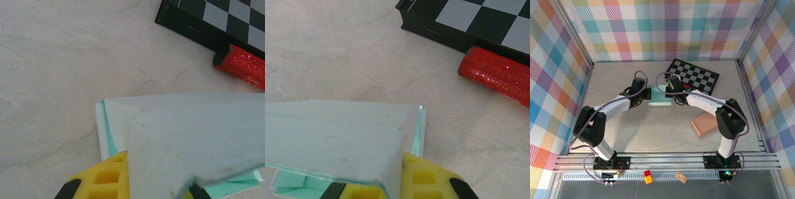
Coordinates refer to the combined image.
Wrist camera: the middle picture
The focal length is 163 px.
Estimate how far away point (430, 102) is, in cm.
21.4
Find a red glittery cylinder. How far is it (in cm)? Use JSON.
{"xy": [499, 76], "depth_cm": 17.1}
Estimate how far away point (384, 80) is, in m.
0.237
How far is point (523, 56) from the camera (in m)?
0.167
